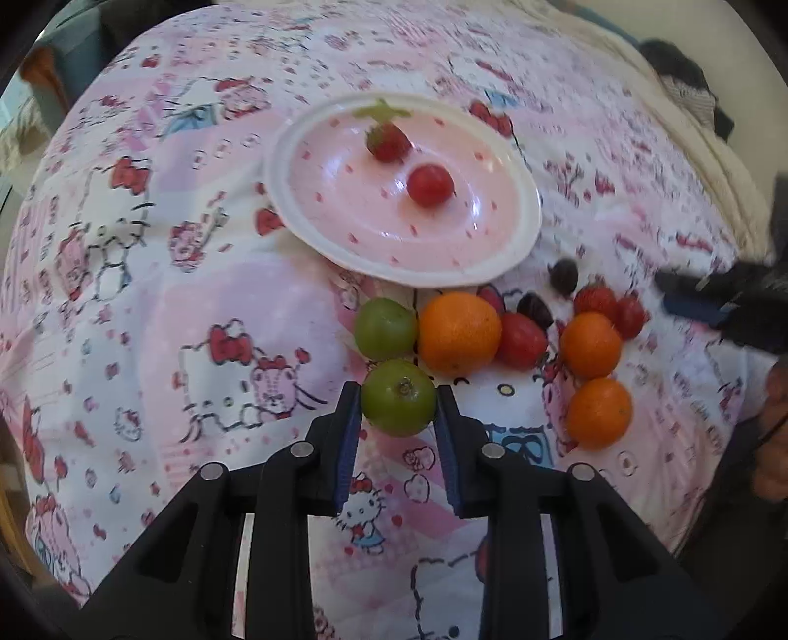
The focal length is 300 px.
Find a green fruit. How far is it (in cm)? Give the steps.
Location: (399, 398)
Opposite edges: (370, 371), (426, 426)
Apparent size = sqrt((426 - 370)^2 + (426 - 371)^2) = 78 px
Real size: about 2.9 cm
Distance = focal length * real size / apparent size = 300 * 2.9 / 78 = 11.2 cm
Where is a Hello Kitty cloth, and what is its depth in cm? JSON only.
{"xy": [222, 296], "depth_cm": 14.0}
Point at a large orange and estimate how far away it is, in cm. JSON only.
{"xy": [459, 333], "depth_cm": 13.7}
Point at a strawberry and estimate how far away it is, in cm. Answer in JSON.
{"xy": [388, 142], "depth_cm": 19.8}
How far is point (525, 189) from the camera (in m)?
0.21
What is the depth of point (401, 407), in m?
0.10
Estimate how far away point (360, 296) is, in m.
0.17
